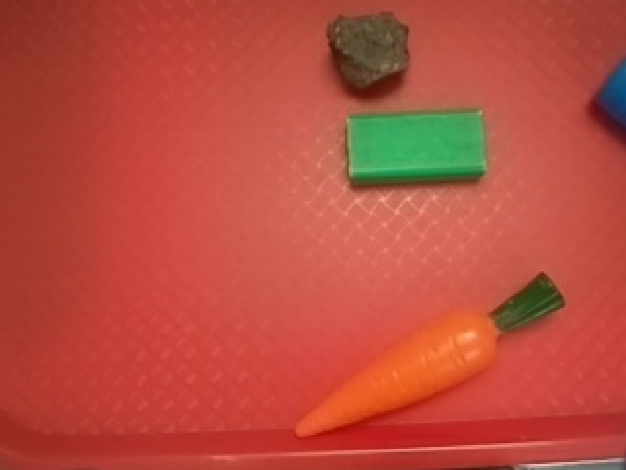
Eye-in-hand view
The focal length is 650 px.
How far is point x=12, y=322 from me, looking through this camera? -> 30 centimeters
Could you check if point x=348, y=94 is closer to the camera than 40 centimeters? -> Yep
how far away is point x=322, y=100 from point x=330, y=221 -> 6 centimeters
